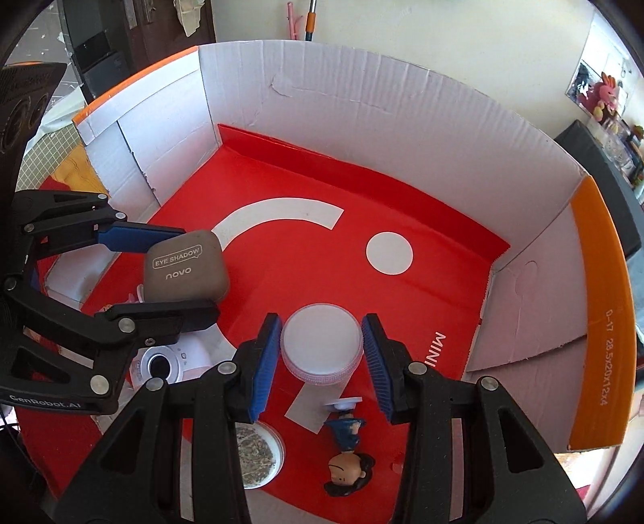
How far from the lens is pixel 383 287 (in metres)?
0.153

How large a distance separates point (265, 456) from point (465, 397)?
0.081m

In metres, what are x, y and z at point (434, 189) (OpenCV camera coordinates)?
(0.074, -0.044, 0.145)

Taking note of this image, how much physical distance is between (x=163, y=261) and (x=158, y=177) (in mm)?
97

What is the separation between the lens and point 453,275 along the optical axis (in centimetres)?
15.4

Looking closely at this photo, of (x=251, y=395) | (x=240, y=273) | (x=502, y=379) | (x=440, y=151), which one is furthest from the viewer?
(x=240, y=273)

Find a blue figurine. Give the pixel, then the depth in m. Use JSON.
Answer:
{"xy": [348, 448], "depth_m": 0.091}

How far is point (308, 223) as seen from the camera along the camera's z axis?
0.174 metres

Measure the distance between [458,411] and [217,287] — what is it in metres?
0.118

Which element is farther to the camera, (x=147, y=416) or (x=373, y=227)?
(x=373, y=227)

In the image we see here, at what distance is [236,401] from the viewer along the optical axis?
6.6 centimetres

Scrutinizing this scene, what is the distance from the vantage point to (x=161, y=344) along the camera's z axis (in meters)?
0.086

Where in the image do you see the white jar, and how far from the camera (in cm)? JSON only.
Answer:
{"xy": [321, 343], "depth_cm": 10.7}

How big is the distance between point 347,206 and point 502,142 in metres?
0.117

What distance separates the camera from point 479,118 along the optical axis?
0.312ft

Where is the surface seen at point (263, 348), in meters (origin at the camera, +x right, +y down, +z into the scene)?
(-0.022, 0.035, 0.089)

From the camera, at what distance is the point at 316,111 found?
0.146 m

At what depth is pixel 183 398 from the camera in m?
0.063

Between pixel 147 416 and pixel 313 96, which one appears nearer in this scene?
pixel 147 416
